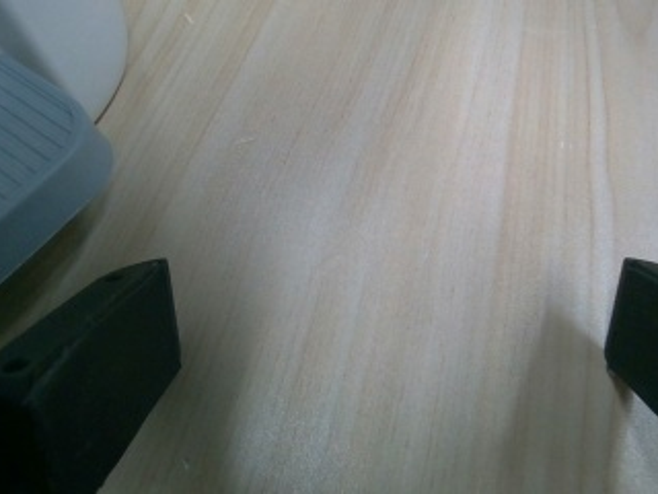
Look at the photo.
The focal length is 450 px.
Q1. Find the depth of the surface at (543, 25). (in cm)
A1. Roughly 14.4 cm.

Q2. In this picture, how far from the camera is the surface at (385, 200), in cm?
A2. Roughly 11.4 cm.

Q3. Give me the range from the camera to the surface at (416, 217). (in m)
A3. Roughly 0.112 m.

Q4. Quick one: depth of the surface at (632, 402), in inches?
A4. Roughly 3.5 in.

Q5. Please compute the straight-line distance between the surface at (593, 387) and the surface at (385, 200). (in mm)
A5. Roughly 63 mm.

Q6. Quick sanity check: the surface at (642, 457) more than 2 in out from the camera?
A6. Yes.

